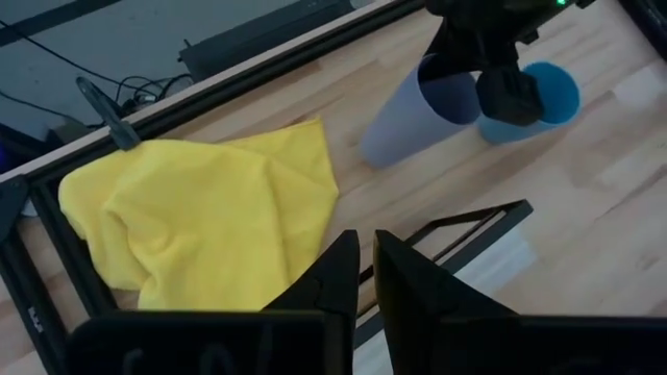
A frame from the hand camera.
Depth estimate for the spot at 542,311, please. Tell me briefly. The depth is 43.1 cm.
Distance from camera: which is greater, the yellow cloth at pixel 198,218 or the spot at 64,111? Tell me briefly. The spot at 64,111 is deeper.
How far is the spot at 448,102 from me, looking through this camera? Tell me briefly. Roughly 32.9 cm from the viewpoint.
Work out which of the spot at 322,52 and the spot at 94,189 is closer to the camera. Tell me briefly. Pretty sure it's the spot at 94,189.
Estimate the distance between the camera and the spot at 58,55. Tell me briefly. That's 130.0 cm.
